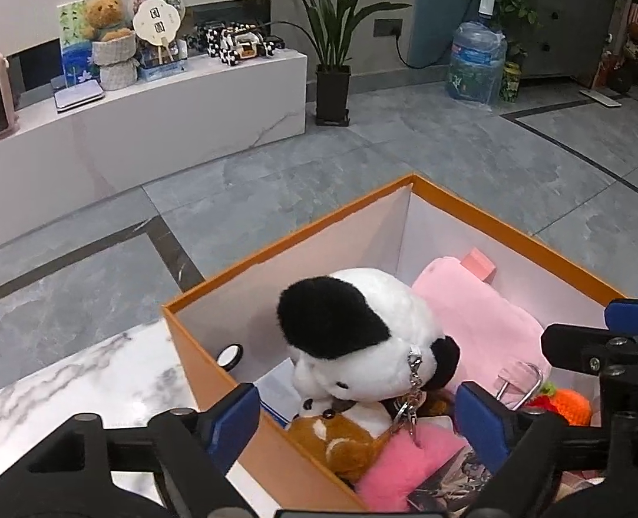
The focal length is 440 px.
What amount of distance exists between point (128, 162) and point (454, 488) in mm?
1280

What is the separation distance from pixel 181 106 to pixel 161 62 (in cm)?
17.0

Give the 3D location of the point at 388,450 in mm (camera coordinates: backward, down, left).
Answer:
(-215, 101, -35)

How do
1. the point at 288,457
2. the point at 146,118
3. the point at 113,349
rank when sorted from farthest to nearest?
1. the point at 146,118
2. the point at 113,349
3. the point at 288,457

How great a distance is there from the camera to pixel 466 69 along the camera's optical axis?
1.833 metres

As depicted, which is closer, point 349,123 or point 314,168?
point 314,168

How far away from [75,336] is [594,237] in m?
1.432

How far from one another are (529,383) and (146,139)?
1.240m

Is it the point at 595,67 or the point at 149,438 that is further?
the point at 595,67

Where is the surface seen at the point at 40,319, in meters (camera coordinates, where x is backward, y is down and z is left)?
(-0.876, 0.130, 0.658)

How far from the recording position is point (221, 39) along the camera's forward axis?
133.8 centimetres

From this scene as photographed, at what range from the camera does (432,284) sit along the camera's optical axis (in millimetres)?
305

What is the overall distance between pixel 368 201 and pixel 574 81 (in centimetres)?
317.3

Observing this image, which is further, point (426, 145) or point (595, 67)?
point (595, 67)

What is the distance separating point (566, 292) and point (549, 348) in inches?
5.71

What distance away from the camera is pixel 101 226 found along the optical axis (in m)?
1.134

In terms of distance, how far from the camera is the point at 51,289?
949 millimetres

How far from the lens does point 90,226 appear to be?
1.137m

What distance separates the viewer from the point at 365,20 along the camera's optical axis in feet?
5.715

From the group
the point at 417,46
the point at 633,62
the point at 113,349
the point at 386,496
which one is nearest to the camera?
the point at 386,496

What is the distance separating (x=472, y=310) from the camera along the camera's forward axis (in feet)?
0.949

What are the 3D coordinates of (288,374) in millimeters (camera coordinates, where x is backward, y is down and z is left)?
(-318, 84, 23)

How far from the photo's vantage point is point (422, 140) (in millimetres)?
1573
